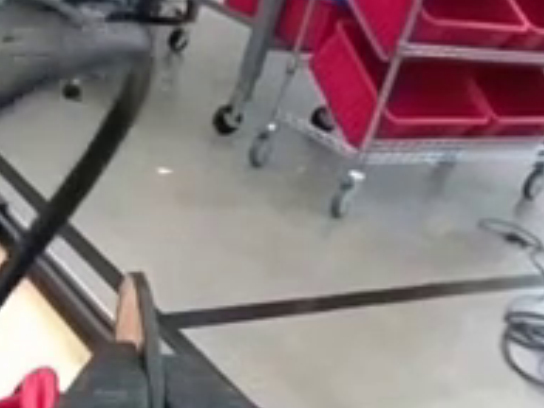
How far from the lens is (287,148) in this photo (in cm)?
374.9

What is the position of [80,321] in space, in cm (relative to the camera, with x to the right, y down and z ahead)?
(-14.4, 8.8, 67.4)

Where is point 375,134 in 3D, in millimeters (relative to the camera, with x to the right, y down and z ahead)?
(328, -235, 3294)

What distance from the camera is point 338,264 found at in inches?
114.88

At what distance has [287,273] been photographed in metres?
2.76

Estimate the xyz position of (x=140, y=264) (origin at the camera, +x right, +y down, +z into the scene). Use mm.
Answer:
(-368, 168, 2512)

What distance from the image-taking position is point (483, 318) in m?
2.89

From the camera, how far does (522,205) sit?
157.72 inches

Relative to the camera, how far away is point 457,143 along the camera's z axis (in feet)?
11.75

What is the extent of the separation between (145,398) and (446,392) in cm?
240.2

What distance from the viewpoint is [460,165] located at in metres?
4.24

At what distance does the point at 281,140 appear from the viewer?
12.354ft

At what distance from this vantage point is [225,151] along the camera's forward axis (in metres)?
3.57
